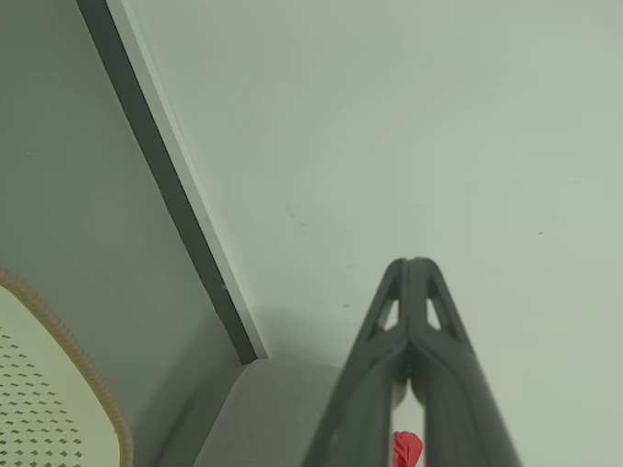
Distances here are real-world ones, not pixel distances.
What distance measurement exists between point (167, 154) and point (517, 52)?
1.625ft

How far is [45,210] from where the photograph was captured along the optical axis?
58.7cm

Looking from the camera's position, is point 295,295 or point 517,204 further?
point 295,295

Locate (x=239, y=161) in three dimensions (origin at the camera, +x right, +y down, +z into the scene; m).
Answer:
(-0.097, -0.101, 0.665)

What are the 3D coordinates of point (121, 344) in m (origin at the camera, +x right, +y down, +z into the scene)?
(-0.260, 0.156, 0.671)

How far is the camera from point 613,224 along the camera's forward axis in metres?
0.551

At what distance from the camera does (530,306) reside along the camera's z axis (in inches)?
25.57

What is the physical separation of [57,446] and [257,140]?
16.36 inches

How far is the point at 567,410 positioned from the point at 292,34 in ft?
2.490

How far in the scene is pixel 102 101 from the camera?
67.9 cm

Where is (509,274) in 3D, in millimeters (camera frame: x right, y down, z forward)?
(306, 62, 642)

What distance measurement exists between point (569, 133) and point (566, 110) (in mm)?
30

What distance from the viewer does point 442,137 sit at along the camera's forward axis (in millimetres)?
582

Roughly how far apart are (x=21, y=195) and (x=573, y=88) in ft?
2.179

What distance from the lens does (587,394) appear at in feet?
2.257

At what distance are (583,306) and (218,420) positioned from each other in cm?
60.0

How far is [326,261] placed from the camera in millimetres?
721

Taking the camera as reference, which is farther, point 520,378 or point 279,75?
point 520,378

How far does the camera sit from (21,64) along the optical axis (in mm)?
572

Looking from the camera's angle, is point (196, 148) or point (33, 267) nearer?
point (33, 267)

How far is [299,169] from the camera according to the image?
25.67 inches
